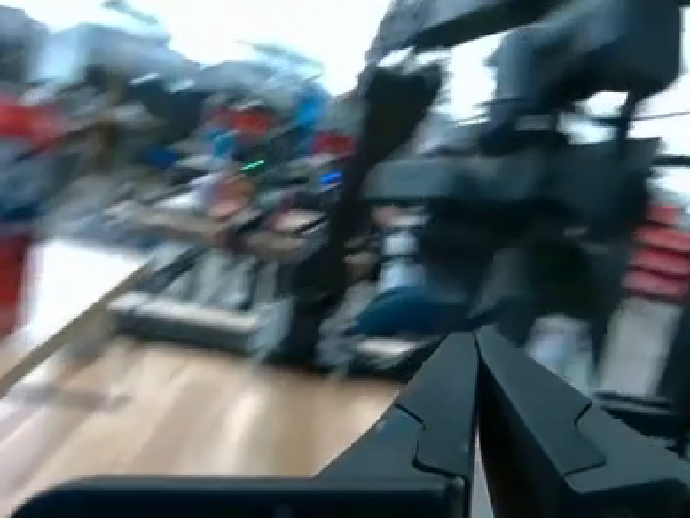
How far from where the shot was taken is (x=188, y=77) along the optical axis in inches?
137.44

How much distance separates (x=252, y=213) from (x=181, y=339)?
3.828 ft

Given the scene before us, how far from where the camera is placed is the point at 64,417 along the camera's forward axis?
0.544m

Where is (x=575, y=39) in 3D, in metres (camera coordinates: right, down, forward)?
(0.121, -0.115, 0.287)

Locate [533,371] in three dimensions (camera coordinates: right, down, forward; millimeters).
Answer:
(28, 17, 82)

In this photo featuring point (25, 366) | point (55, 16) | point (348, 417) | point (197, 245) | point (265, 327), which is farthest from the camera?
point (55, 16)

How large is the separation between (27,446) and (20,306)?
233 mm

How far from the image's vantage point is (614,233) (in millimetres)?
304

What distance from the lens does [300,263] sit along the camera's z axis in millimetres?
751

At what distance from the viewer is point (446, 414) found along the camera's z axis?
0.070 metres

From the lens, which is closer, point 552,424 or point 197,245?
point 552,424

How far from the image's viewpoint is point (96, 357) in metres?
0.679

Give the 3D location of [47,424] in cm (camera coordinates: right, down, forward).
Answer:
(-25.1, 14.1, 52.5)

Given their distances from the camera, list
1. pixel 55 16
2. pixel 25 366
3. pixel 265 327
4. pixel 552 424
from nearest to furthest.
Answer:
1. pixel 552 424
2. pixel 25 366
3. pixel 265 327
4. pixel 55 16

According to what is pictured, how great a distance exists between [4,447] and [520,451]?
515 millimetres

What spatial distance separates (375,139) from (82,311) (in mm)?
348

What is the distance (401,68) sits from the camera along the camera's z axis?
22.42 inches

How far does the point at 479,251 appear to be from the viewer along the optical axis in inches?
11.91

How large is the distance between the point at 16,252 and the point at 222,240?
1533mm

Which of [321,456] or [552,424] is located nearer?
[552,424]

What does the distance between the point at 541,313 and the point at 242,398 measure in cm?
39.2

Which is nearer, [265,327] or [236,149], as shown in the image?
[265,327]

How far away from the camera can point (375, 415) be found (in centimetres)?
65.9
